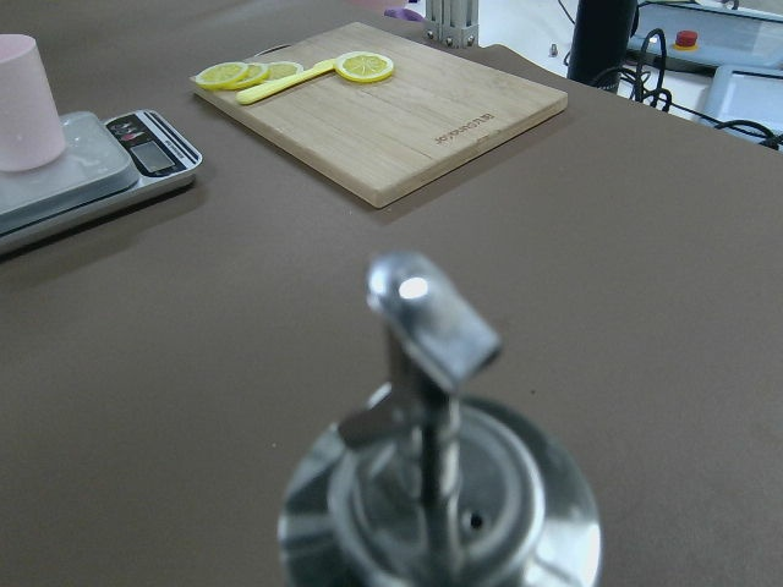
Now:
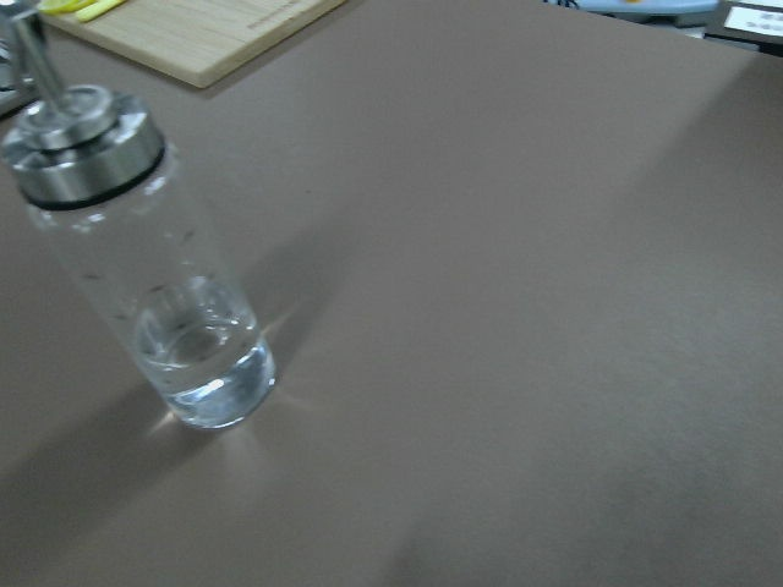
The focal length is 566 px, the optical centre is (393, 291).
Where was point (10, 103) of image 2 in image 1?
[154, 191]
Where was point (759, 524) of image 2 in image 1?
out of view
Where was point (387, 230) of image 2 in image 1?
[659, 486]
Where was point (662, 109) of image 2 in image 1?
out of view
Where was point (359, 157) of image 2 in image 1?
[595, 347]
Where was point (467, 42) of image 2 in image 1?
[712, 199]
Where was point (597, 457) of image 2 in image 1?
out of view
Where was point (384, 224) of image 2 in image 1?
[654, 474]
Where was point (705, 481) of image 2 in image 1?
out of view
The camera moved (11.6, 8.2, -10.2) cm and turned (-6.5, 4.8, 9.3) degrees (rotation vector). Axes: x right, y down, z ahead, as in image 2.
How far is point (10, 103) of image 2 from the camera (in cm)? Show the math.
Same point in image 1: (154, 191)
Lens distortion: small
Without the rotation = (154, 191) rotated by (6.5, -4.8, -9.3) degrees = (70, 165)
Disparity in y = 165 - 103 = 62 px
Pixels from centre = 165 - 291 = -126 px
Depth = (focal length * move down - pixels from centre * move ahead) / disparity = (566 * 8.2 - (-126) * (-10.2)) / 62 = (4641.2 - 1285.2) / 62 = 3356 / 62 = 54.1 cm
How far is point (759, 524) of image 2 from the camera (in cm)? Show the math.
Same point in image 1: out of view, so can't triangulate
Depth: about 24.3 cm
